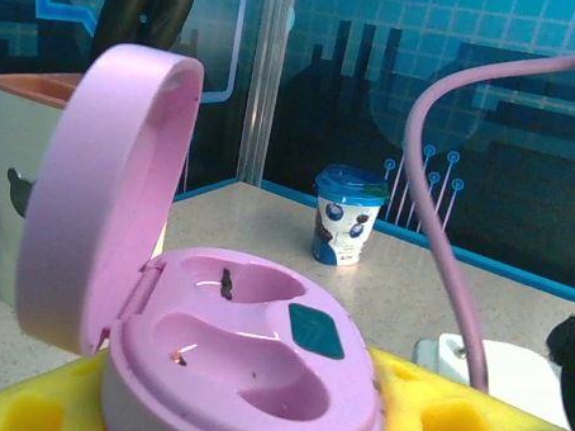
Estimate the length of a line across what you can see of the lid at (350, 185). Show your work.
Actual size ≈ 9.1 cm
Edges: (316, 177), (388, 195)
Size in the image = sqrt((388 - 316)^2 + (195 - 177)^2) = 74 px
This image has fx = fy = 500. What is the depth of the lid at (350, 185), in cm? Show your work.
Depth = focal length * actual size / size in the image = 500 * 9.1 / 74 = 61.5 cm
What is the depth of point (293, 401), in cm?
6.6
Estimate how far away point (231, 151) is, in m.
0.91
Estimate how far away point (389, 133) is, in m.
0.81
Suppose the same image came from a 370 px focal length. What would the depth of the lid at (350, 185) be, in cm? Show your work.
Depth = focal length * actual size / size in the image = 370 * 9.1 / 74 = 45.5 cm
